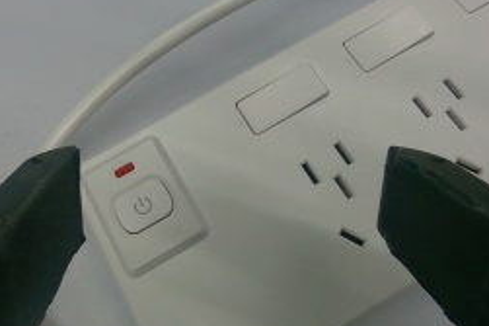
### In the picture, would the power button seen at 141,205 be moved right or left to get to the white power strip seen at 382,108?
Right

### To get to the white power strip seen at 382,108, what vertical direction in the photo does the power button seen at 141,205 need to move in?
Up

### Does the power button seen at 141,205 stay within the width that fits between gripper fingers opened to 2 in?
Yes

